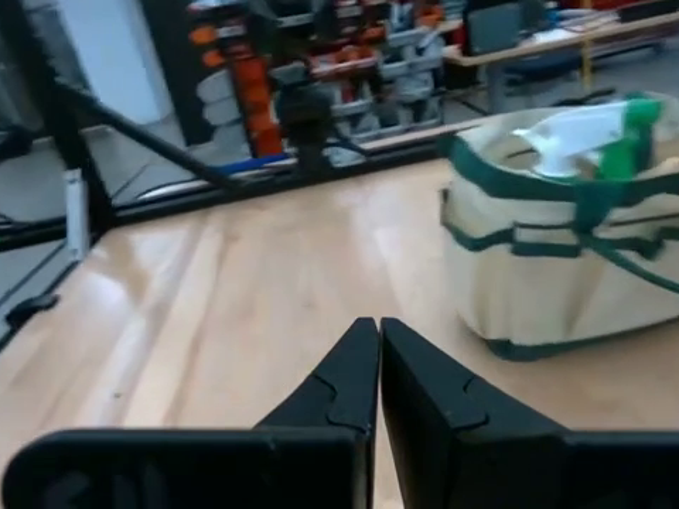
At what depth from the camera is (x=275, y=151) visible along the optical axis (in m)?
2.77

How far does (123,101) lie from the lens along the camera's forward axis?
5.18m

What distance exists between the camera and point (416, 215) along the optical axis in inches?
22.85

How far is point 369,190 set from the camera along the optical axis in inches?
26.95

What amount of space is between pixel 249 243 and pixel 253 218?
87mm

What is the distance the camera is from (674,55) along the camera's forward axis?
422.3 centimetres

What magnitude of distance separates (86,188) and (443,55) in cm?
195.8

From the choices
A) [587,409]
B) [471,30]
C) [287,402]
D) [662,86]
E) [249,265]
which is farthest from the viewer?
[662,86]

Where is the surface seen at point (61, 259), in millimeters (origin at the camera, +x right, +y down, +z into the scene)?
(-420, 7, 674)

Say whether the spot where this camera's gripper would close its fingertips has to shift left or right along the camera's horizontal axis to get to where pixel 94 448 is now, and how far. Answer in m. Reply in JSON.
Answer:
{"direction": "left", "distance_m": 0.027}

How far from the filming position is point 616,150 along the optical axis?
10.91 inches

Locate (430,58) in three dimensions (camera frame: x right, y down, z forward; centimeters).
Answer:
(42.8, -92.3, 216.2)

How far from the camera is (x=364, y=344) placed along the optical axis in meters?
0.09

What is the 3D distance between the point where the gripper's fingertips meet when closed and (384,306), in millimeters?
317

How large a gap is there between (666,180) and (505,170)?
8.0 centimetres

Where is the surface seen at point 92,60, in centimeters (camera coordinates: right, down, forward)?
(-274.3, -215.9, 497.9)

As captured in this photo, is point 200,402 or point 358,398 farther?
point 200,402

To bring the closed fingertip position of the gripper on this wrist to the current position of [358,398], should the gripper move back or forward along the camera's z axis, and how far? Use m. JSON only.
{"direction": "back", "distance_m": 0.043}

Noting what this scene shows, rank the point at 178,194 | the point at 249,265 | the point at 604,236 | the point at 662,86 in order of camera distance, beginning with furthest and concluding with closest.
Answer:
the point at 662,86, the point at 178,194, the point at 249,265, the point at 604,236

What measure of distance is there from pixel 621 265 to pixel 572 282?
62 mm

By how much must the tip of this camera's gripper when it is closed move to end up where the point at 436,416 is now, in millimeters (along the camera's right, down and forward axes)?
(5, 2, -48)

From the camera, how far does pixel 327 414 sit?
0.06 meters

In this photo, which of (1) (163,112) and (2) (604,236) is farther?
(1) (163,112)

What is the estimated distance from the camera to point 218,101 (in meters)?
2.71

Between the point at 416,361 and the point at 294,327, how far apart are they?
0.35m

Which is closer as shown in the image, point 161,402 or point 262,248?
point 161,402

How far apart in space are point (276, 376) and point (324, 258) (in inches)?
7.47
